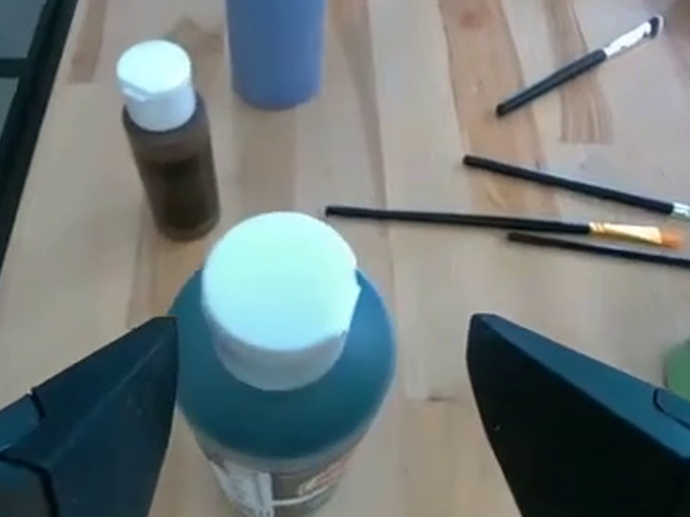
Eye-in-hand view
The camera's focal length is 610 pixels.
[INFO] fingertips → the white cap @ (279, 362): 13 mm
